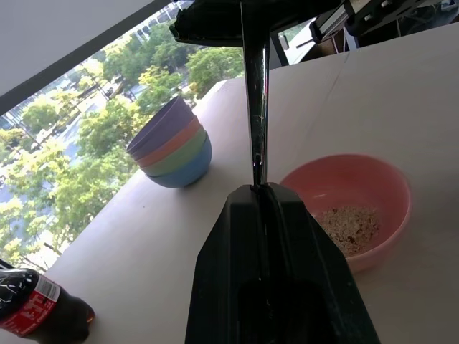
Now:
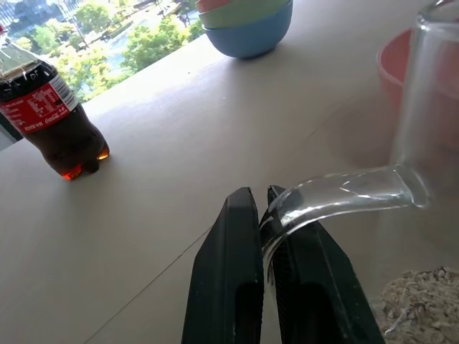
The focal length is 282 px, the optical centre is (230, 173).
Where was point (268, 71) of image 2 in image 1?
[204, 196]
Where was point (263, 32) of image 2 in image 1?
[193, 166]
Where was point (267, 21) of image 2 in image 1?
[193, 159]
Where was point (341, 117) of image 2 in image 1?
hidden
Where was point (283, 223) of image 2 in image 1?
on the gripper
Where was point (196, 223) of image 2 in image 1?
out of view
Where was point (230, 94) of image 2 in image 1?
[177, 226]
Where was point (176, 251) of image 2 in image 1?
out of view
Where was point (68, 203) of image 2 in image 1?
out of view
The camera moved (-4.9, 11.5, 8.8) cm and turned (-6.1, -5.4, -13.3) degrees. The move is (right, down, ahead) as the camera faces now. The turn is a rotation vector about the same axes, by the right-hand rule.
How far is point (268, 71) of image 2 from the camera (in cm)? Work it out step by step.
In image 1: (204, 196)
Lens distortion: small
Corrected for the turn = (204, 196) rotated by (6.1, 5.4, 13.3) degrees = (229, 163)
Disparity in y = 163 - 71 = 92 px
Pixels from centre = 163 - 173 = -10 px
Depth = (focal length * move down - pixels from centre * move ahead) / disparity = (282 * 11.5 - (-10) * 8.8) / 92 = (3243 - (-88)) / 92 = 3331 / 92 = 36.2 cm
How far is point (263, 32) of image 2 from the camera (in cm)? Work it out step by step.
In image 1: (193, 166)
Lens distortion: small
Corrected for the turn = (193, 166) rotated by (6.1, 5.4, 13.3) degrees = (225, 131)
Disparity in y = 131 - 32 = 99 px
Pixels from centre = 131 - 173 = -42 px
Depth = (focal length * move down - pixels from centre * move ahead) / disparity = (282 * 11.5 - (-42) * 8.8) / 99 = (3243 - (-369.6)) / 99 = 3612.6 / 99 = 36.5 cm
